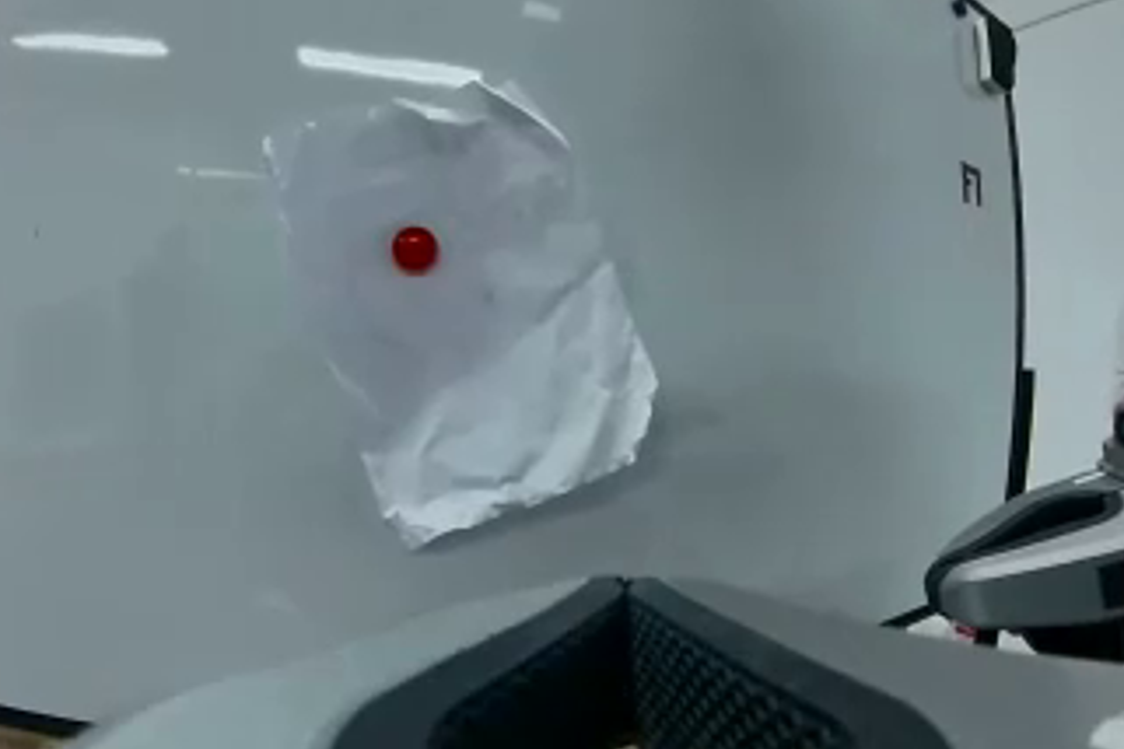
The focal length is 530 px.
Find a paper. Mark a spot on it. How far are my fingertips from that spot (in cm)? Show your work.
Where the fingertips would meet: at (660, 567), depth ~ 11.0 cm
Paper: at (502, 362), depth ~ 36.1 cm
Forward = object depth - fingertip depth = 36.1 - 11.0 = 25.1 cm
Right of the fingertips ~ -9.2 cm
Down from the fingertips ~ -2.8 cm
Distance = sqrt(forward**2 + right**2 + down**2) = sqrt(25.1**2 + (-9.2)**2 + (-2.8)**2) = 26.9 cm
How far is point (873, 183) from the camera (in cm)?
54.1
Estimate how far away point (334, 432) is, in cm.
32.8
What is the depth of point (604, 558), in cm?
40.7
